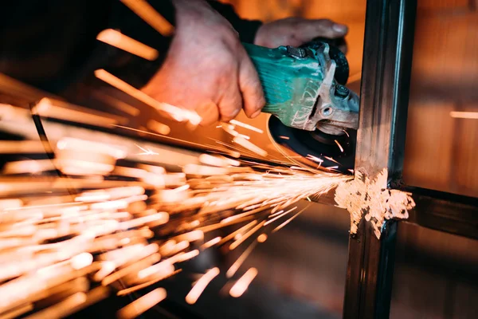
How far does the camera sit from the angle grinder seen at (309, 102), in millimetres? 682 millimeters
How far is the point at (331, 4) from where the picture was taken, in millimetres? 823 millimeters
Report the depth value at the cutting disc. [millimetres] 759 millimeters
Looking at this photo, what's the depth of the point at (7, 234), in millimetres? 883 millimeters
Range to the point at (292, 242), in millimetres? 915 millimeters
